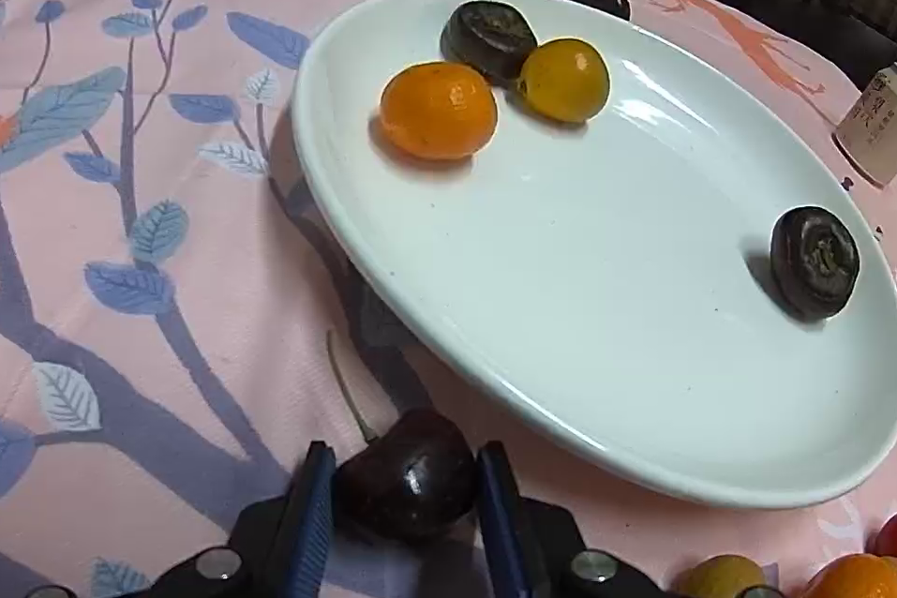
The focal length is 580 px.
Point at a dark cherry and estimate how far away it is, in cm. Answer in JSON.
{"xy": [409, 486], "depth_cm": 11.1}
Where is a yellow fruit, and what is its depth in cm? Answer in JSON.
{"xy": [564, 79], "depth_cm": 20.8}
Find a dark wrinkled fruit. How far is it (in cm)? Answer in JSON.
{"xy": [489, 38], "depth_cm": 21.8}
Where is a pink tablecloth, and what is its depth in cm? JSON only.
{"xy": [47, 316], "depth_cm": 13.4}
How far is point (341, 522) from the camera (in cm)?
12.3
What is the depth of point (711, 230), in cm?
21.4
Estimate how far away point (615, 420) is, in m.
0.15
